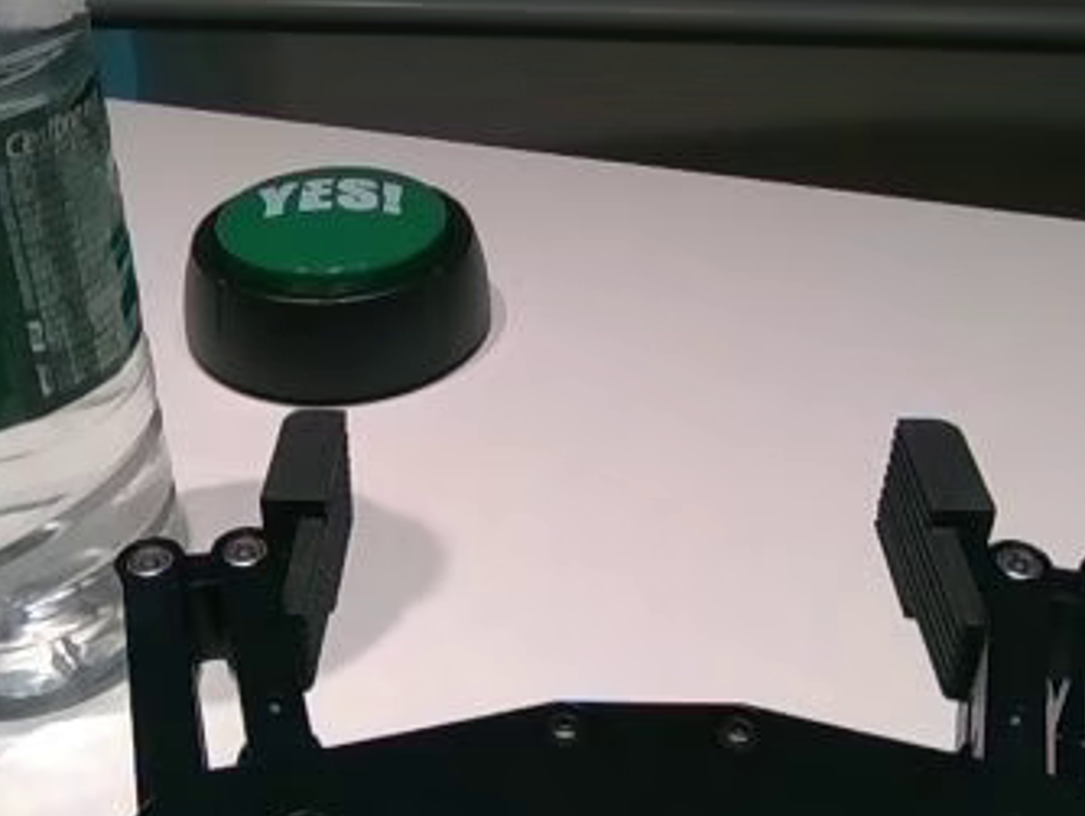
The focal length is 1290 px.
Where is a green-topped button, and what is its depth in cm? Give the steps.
Location: (336, 277)
Edge pixels: (186, 284), (485, 284)
Size in the image = 485 - 186 = 299 px
Real size ≈ 8.1 cm
Distance from the camera = focal length * real size / size in the image = 1290 * 8.1 / 299 = 34.9 cm
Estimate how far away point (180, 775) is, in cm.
11.9
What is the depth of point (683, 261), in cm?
40.6
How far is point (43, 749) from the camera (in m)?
0.25
